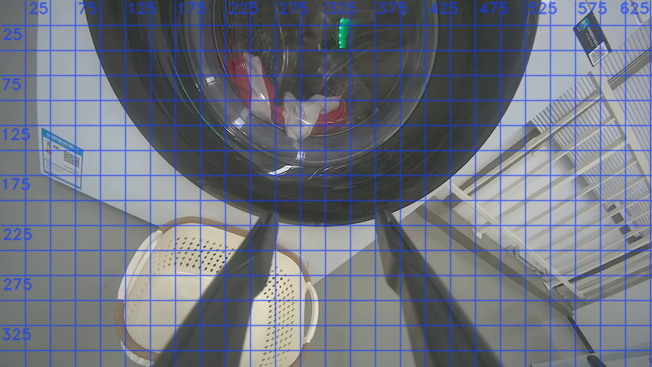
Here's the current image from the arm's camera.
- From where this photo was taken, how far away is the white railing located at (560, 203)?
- approx. 137.6 cm
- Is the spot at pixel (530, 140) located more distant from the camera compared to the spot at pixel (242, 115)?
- yes
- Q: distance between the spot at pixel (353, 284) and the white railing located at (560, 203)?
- approx. 144.5 cm
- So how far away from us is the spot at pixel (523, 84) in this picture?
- approx. 31.3 cm
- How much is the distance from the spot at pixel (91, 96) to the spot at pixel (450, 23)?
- approx. 49.0 cm
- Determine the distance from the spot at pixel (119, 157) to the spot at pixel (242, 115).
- approx. 22.6 cm
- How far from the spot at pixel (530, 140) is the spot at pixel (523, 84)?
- approx. 127.6 cm
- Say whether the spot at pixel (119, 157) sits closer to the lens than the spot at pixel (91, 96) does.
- no
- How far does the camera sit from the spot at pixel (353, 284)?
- approx. 75.7 cm
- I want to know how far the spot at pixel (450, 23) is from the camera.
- approx. 26.6 cm
